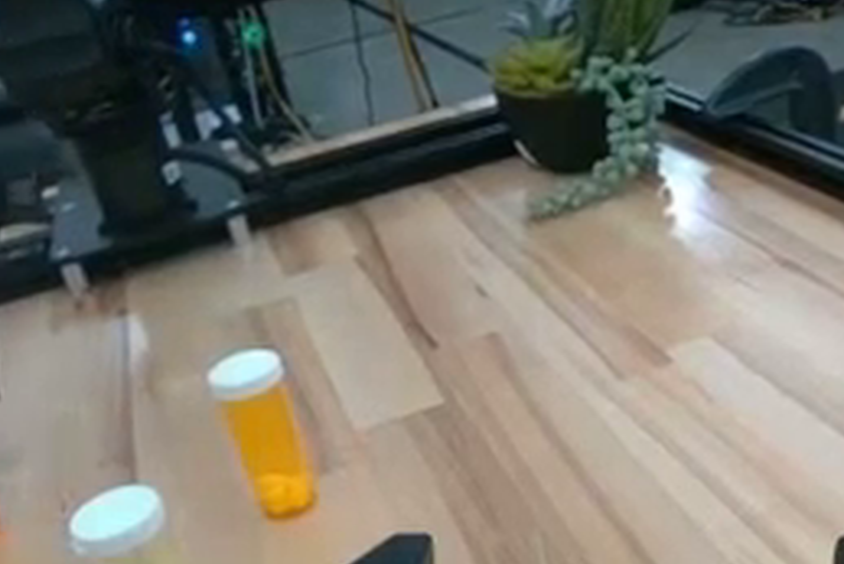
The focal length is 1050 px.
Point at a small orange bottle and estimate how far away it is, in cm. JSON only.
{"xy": [246, 383], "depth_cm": 37.4}
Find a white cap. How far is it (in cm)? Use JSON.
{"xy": [115, 519], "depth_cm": 30.4}
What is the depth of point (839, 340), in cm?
44.9
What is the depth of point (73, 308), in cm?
64.1
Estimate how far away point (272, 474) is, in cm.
39.4
